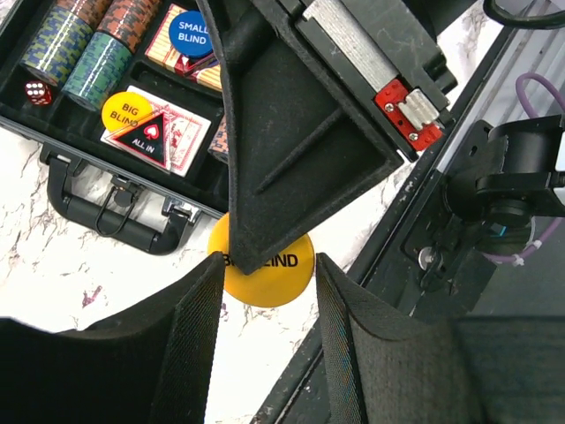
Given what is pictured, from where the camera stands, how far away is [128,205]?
0.342 meters

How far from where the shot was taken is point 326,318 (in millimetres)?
109

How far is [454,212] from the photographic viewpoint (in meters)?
0.401

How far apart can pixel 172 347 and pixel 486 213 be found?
32.7cm

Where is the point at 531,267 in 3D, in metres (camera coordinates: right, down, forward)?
(0.305, 0.063, 0.423)

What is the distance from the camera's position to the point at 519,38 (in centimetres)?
46.1

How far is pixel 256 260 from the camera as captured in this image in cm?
14.2

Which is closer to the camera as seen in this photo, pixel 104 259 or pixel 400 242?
pixel 104 259

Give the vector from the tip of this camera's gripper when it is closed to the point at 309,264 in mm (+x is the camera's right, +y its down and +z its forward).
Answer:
(17, 2, 0)

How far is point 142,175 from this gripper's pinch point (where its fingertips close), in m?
0.227

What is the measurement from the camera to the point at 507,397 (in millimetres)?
29

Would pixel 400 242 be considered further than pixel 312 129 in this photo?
Yes

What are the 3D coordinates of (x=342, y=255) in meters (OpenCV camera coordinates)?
(0.064, 0.045, 0.392)

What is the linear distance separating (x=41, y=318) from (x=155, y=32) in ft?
1.029

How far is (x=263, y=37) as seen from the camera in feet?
0.354

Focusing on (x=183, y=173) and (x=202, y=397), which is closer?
(x=202, y=397)

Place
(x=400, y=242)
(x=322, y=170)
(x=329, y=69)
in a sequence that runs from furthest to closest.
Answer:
(x=400, y=242)
(x=322, y=170)
(x=329, y=69)

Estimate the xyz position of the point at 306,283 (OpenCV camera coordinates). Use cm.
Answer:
(0.9, 2.9, 15.2)

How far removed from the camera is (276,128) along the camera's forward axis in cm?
12.1

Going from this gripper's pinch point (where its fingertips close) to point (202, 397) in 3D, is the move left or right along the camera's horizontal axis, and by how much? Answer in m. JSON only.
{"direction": "left", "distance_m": 0.019}

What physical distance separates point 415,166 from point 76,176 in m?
0.369

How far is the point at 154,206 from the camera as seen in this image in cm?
36.6

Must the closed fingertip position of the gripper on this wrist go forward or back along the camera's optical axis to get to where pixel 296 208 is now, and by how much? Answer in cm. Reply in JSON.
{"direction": "back", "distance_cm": 2.0}

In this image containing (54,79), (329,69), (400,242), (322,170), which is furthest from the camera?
(400,242)

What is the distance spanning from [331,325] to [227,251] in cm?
6.5

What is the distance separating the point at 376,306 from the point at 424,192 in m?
0.358

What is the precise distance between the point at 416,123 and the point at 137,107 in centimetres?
32.5
